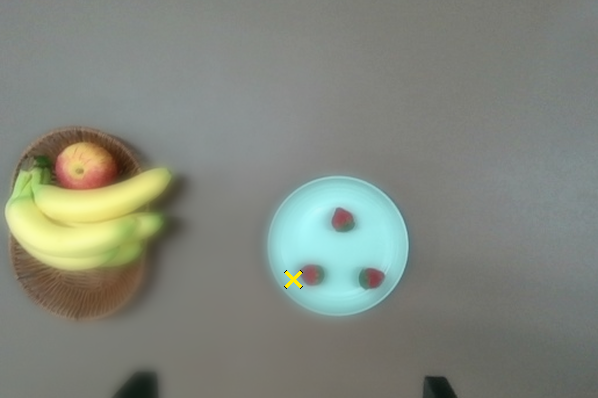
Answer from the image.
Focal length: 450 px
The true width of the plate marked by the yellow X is 20.2 cm.
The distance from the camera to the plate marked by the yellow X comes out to 65.5 cm.
